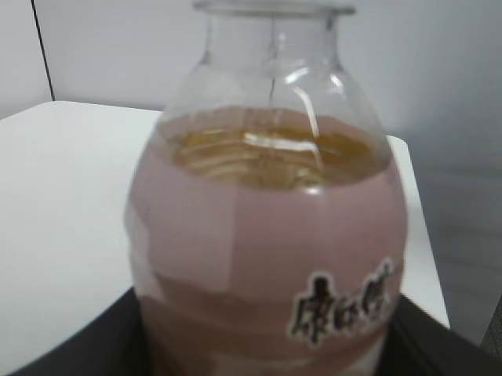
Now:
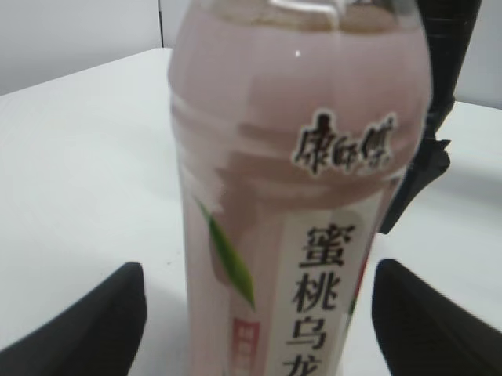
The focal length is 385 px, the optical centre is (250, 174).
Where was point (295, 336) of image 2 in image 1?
out of view
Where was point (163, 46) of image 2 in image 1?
[54, 99]
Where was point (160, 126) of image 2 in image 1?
[39, 200]
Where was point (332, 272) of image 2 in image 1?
out of view
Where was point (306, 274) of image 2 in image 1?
out of view
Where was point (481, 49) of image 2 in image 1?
[366, 82]
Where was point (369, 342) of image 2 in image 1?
out of view
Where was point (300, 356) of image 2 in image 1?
out of view
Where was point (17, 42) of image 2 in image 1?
out of view
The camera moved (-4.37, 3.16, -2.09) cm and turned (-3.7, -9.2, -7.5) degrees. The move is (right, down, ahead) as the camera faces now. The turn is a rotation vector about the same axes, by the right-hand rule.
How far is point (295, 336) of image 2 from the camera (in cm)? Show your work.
In image 1: out of view, so can't triangulate
Depth by eye ≈ 10.6 cm
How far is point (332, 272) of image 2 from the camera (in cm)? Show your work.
In image 1: out of view, so can't triangulate
Depth by eye ≈ 9.5 cm
